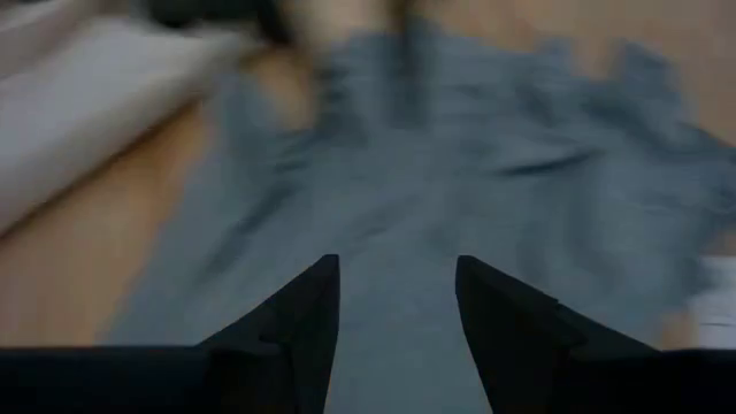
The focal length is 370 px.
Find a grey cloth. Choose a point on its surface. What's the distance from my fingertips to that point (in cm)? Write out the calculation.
Where the fingertips would meet: pixel (405, 275), depth ≈ 11.0 cm
Grey cloth: pixel (524, 166), depth ≈ 24.3 cm
Ahead = object depth - fingertip depth = 24.3 - 11.0 = 13.3 cm
Right of the fingertips ≈ 9.1 cm
Down from the fingertips ≈ -4.8 cm
Distance = √(ahead² + right² + down²) = √(13.3² + 9.1² + (-4.8)²) = 16.8 cm
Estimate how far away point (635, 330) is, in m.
0.196
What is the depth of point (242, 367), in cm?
4.1
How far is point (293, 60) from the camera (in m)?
0.312
